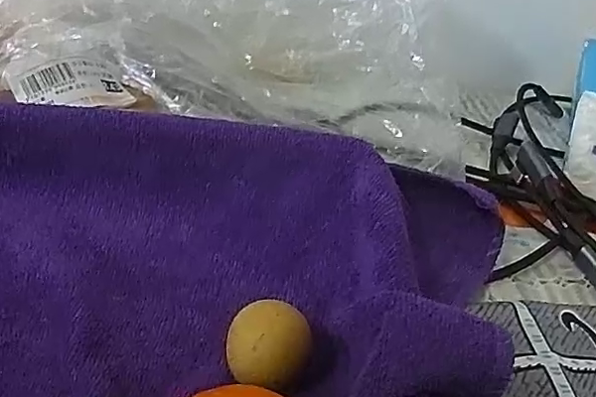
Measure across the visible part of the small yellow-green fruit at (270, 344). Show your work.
True size ≈ 2.2 cm
Edges: (228, 334), (310, 354)
Size in pixels = √((310 - 228)² + (354 - 334)²) = 84 px
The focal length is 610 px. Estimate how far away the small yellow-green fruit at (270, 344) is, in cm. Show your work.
Distance = focal length · true size / size in pixels = 610 · 2.2 / 84 = 16.0 cm
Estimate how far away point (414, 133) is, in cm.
27.2
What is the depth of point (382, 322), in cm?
14.1
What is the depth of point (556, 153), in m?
0.296
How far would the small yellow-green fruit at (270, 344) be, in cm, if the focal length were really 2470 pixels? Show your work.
Distance = focal length · true size / size in pixels = 2470 · 2.2 / 84 = 64.7 cm
